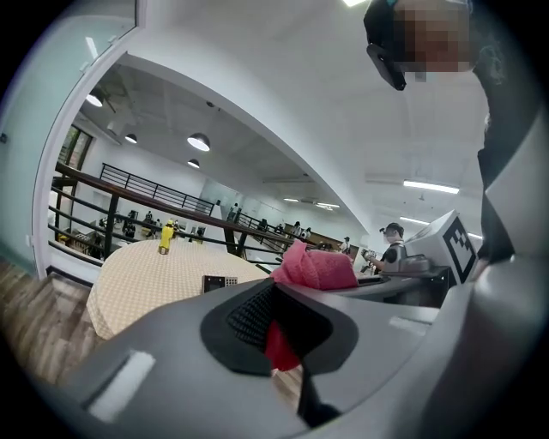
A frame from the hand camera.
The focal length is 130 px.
Work out how far the spot at pixel [352, 203] is from the camera's viewpoint.
(A) 3.6 m
(B) 6.9 m
(C) 1.8 m
=> (A) 3.6 m
Find the distance between the spot at pixel [331, 139] and the camera.
(A) 2.5 m
(B) 1.4 m
=> (A) 2.5 m
Work out how far the spot at pixel [352, 203] is from the spot at pixel [319, 232].
(A) 4.0 m
(B) 7.4 m
=> (A) 4.0 m
Work out how far the spot at pixel [320, 175] is from the camera's viewpoint.
(A) 1.1 m
(B) 2.3 m
=> (B) 2.3 m
